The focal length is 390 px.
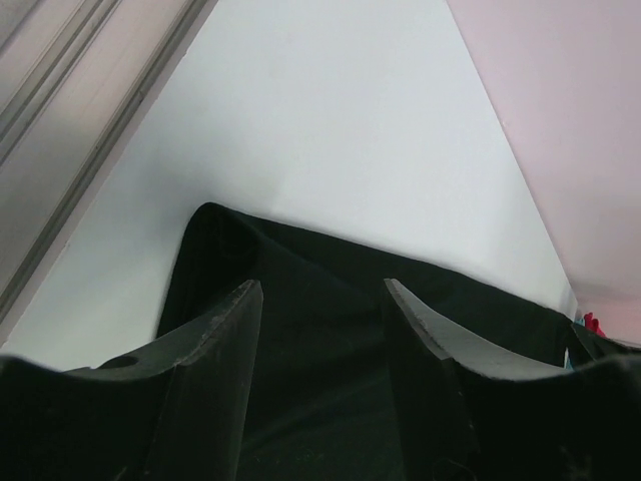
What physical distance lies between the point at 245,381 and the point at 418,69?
0.250 meters

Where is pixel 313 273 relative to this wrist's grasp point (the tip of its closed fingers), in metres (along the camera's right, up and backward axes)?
(-0.003, -0.001, -0.068)

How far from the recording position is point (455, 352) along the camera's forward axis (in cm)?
8.1

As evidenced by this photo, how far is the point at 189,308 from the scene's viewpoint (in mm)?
171

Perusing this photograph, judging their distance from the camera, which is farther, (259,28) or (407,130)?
(407,130)

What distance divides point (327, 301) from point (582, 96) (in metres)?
0.296

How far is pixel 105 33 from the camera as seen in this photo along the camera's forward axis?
15.2cm

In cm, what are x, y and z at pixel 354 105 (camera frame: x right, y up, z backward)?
(1.9, 8.2, -24.0)

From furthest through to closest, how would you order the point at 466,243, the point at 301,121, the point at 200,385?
the point at 466,243 > the point at 301,121 > the point at 200,385

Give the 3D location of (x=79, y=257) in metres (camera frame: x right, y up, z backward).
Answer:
(-0.088, -0.006, -0.139)

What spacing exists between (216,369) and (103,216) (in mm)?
87

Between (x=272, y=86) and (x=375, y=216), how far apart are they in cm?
10.9

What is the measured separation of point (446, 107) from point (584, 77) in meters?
0.120

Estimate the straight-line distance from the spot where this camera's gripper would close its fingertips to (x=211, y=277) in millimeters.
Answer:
55

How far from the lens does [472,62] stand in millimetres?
345

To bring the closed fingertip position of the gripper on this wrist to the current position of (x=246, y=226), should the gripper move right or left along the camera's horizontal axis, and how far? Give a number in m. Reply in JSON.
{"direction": "left", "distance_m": 0.034}

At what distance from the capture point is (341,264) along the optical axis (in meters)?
0.231

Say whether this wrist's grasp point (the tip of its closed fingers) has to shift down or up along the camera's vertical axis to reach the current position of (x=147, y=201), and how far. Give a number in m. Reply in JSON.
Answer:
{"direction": "up", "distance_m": 0.033}

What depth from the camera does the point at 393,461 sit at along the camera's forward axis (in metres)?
0.304

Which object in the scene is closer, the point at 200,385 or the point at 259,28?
the point at 200,385

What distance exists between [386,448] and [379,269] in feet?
0.478

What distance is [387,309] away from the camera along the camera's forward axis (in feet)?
0.469

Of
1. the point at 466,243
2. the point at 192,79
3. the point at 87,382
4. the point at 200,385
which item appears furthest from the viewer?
the point at 466,243

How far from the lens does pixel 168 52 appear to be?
0.168 meters

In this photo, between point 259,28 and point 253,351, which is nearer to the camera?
point 253,351

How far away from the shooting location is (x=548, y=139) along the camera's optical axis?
1.318 ft

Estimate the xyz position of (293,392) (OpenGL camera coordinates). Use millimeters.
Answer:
(-16, -85, -217)
